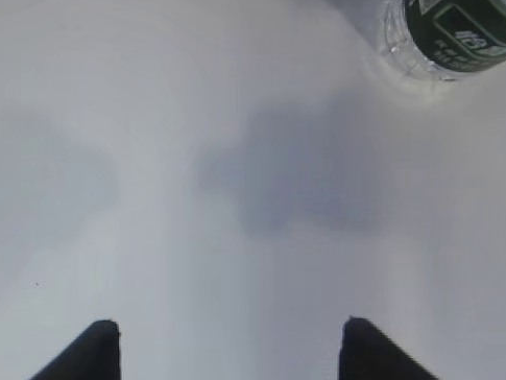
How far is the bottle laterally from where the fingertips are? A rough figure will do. My estimate is 9cm to the right.
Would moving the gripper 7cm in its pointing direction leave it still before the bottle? yes
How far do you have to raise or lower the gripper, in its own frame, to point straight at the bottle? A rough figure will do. I'd say 7cm up.
